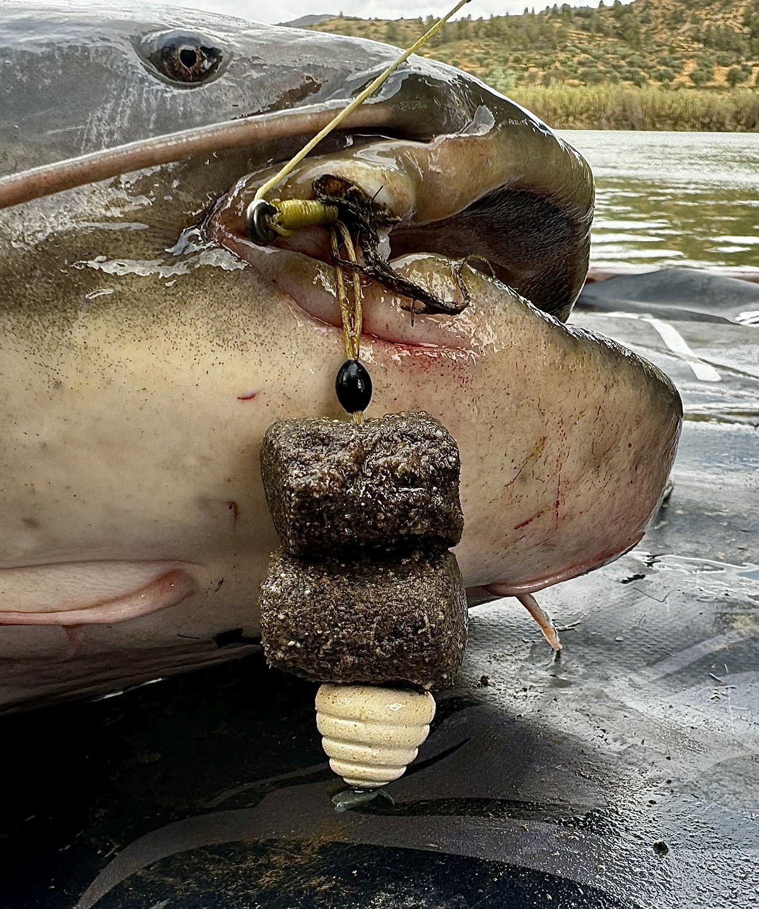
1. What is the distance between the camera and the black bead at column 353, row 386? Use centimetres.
Approx. 24.2 centimetres.
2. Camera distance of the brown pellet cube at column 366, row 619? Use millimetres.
Approx. 231 millimetres.
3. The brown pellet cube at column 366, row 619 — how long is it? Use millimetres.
Approx. 30 millimetres.
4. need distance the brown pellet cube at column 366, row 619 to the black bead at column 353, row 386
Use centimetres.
Approx. 3.7 centimetres.
